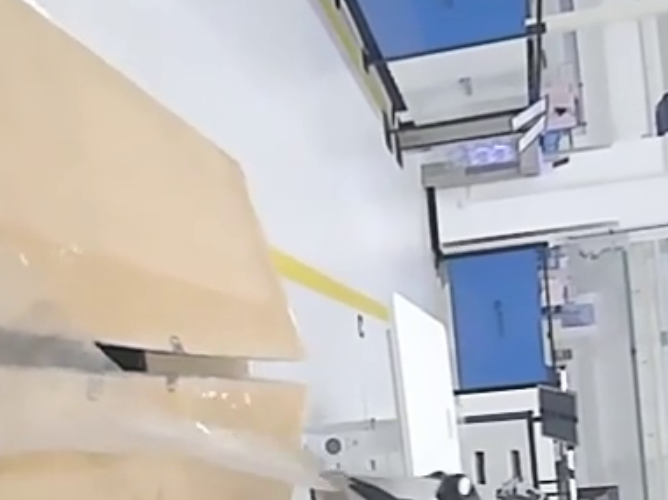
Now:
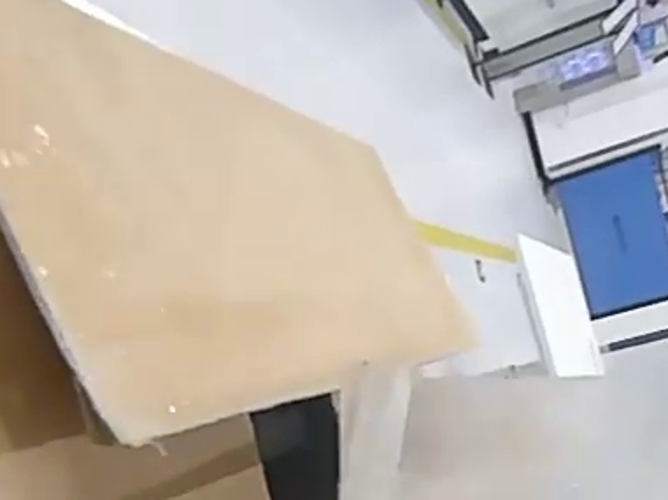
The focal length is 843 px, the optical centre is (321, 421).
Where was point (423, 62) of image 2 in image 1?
[341, 117]
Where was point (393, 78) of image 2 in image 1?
[309, 127]
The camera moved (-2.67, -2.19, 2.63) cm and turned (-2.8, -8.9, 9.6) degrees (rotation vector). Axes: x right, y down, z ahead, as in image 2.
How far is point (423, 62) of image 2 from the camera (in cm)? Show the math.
Same point in image 1: (341, 117)
Lens distortion: small
Corrected for the turn = (341, 117) rotated by (2.8, 8.9, -9.6) degrees = (418, 56)
Parallax in y = 56 - 62 = -6 px, too small to triangulate
Depth ≈ 415.3 cm
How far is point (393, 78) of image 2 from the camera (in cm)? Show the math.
Same point in image 1: (309, 127)
Lens distortion: small
Corrected for the turn = (309, 127) rotated by (2.8, 8.9, -9.6) degrees = (387, 74)
Parallax in x = 387 - 393 = -6 px, too small to triangulate
Depth ≈ 363.5 cm
